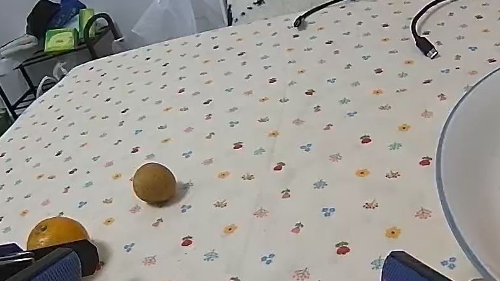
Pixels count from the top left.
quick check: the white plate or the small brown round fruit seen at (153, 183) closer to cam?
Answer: the white plate
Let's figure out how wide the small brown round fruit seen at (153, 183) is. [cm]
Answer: 2.8cm
